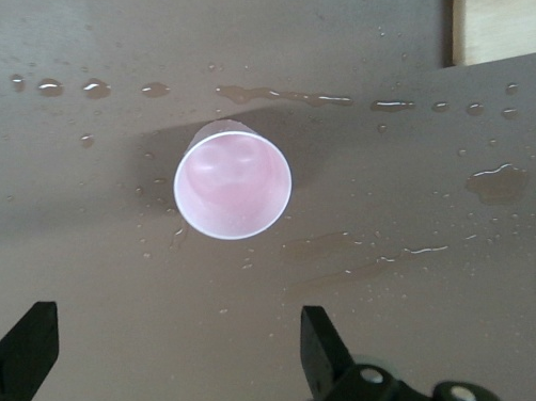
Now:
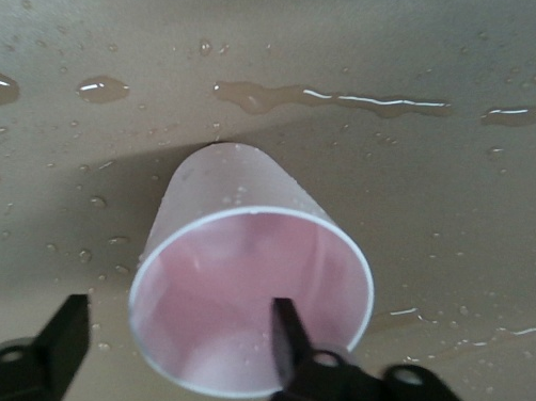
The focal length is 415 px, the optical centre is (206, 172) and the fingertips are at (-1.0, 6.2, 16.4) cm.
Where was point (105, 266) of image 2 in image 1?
[150, 198]
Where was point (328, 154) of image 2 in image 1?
[282, 128]
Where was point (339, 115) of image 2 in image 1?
[288, 105]
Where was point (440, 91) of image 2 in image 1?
[345, 90]
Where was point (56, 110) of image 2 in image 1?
[128, 101]
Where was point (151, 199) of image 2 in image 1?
[179, 154]
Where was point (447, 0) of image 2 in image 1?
[357, 35]
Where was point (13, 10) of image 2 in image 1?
[111, 47]
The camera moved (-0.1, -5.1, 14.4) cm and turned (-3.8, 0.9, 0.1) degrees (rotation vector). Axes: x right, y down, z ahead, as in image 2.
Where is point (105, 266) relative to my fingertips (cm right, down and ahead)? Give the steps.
Same point in image 1: (150, 198)
Lens distortion: small
Without the rotation = (150, 198) rotated by (3.8, -0.9, -0.1) degrees = (143, 171)
Disparity in y = 171 - 266 = -95 px
Pixels from centre = 171 - 172 = -1 px
Depth = (focal length * move down - pixels from centre * move ahead) / disparity = (415 * (-5.1) - (-1) * 14.4) / (-95) = (-2116.5 - (-14.4)) / (-95) = -2102.1 / (-95) = 22.1 cm
Right of the camera = (x - centre x) * depth / focal length = (105 - 206) * 22.1 / 415 = -5.4 cm
Down from the camera = (y - centre y) * depth / focal length = (266 - 172) * 22.1 / 415 = 5.0 cm
From the fingertips = (right, down, depth) - fingertips = (-5.4, 5.0, 22.1) - (-1.0, 6.2, 16.4) = (-4.4, -1.2, 5.7) cm
Between the fingers? no
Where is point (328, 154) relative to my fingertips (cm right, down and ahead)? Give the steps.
Same point in image 1: (282, 128)
Lens distortion: small
Without the rotation = (282, 128) rotated by (3.8, -0.9, -0.1) degrees = (276, 100)
Disparity in y = 100 - 154 = -54 px
Pixels from centre = 100 - 172 = -72 px
Depth = (focal length * move down - pixels from centre * move ahead) / disparity = (415 * (-5.1) - (-72) * 14.4) / (-54) = (-2116.5 - (-1036.8)) / (-54) = -1079.7 / (-54) = 20.0 cm
Right of the camera = (x - centre x) * depth / focal length = (328 - 206) * 20.0 / 415 = 5.9 cm
Down from the camera = (y - centre y) * depth / focal length = (154 - 172) * 20.0 / 415 = -0.9 cm
From the fingertips = (right, down, depth) - fingertips = (5.9, -0.9, 20.0) - (-1.0, 6.2, 16.4) = (6.9, -7.1, 3.6) cm
Between the fingers? no
